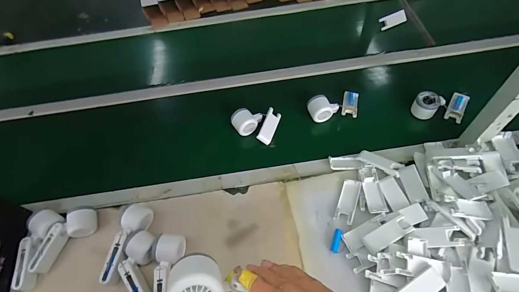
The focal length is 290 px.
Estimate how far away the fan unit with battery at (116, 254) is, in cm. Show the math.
Edges: (141, 204), (114, 284)
Physical size ≈ 18.7 cm
Apparent size = √((141 - 114)² + (284 - 204)²) = 84 px
Distance from the camera = focal length × physical size / apparent size = 290 × 18.7 / 84 = 64.6 cm
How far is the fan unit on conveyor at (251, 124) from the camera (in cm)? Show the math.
Edges: (230, 118), (280, 118)
Physical size ≈ 13.7 cm
Apparent size = 280 - 230 = 50 px
Distance from the camera = focal length × physical size / apparent size = 290 × 13.7 / 50 = 79.5 cm
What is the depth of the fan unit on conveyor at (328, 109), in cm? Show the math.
Edges: (307, 109), (358, 103)
Physical size ≈ 14.0 cm
Apparent size = √((358 - 307)² + (109 - 103)²) = 51 px
Distance from the camera = focal length × physical size / apparent size = 290 × 14.0 / 51 = 79.6 cm
